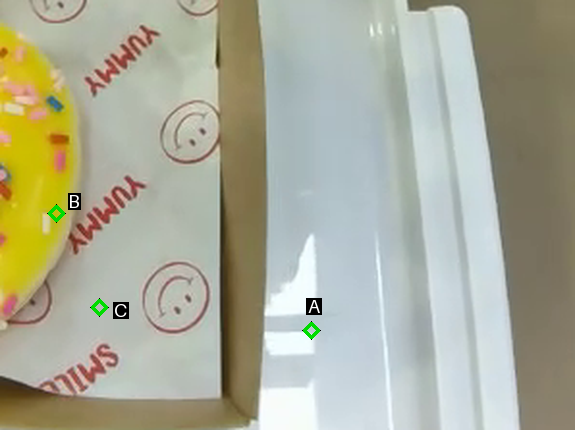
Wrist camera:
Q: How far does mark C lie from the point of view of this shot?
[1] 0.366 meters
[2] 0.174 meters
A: 2
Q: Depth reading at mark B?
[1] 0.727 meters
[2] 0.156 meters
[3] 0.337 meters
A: 2
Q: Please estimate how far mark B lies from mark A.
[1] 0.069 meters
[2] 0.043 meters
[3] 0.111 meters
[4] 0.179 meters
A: 1
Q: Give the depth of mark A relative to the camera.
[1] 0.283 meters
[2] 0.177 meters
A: 2
